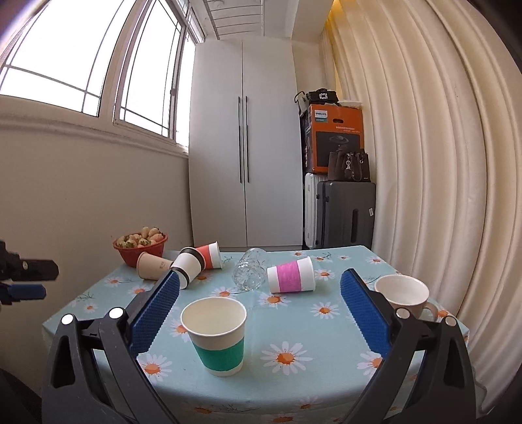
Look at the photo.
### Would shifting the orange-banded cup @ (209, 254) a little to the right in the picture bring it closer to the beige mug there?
yes

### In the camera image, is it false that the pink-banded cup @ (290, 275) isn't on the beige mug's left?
yes

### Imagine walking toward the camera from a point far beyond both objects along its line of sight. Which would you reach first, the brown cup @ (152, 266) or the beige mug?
the brown cup

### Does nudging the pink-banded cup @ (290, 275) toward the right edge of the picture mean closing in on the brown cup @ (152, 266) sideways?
no

